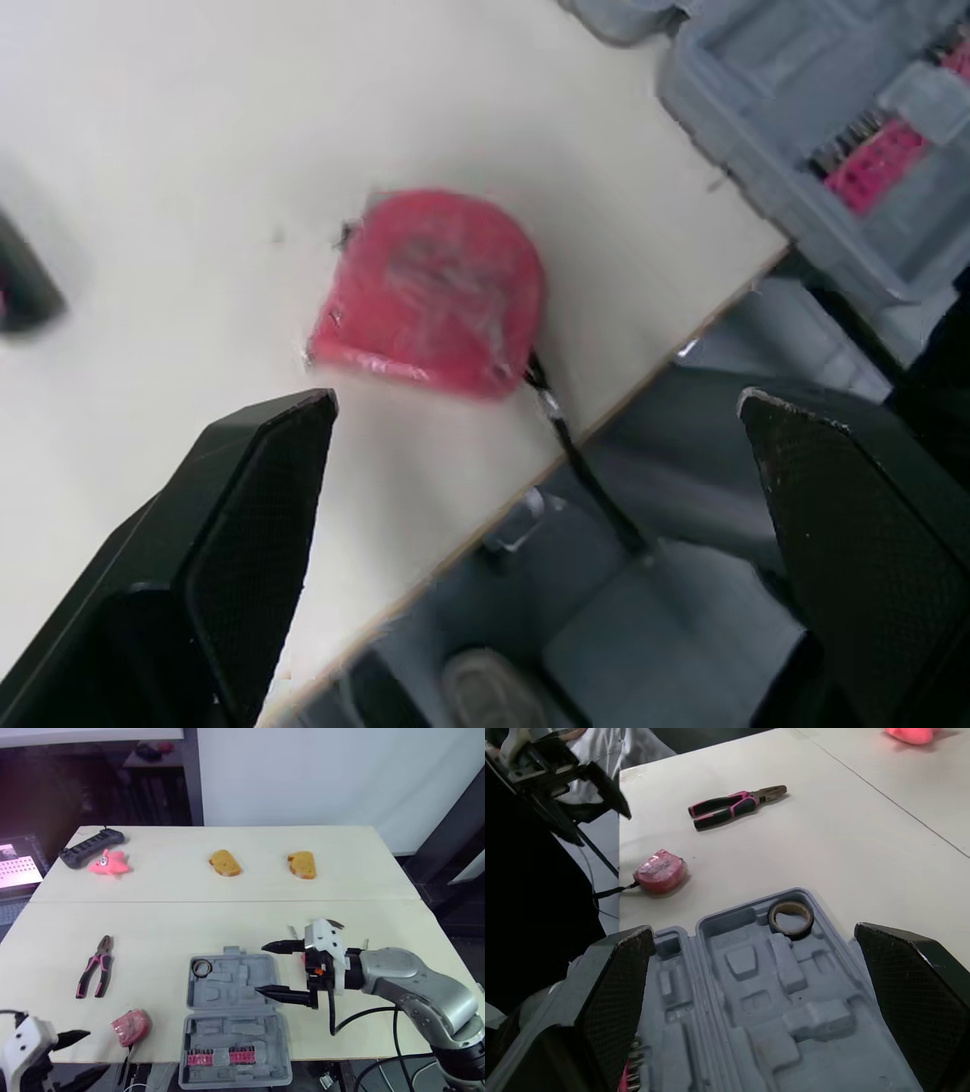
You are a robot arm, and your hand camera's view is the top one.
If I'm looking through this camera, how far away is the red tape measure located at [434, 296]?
16.2 centimeters from the camera.
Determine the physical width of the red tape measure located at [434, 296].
My estimate is 5.7 centimeters.
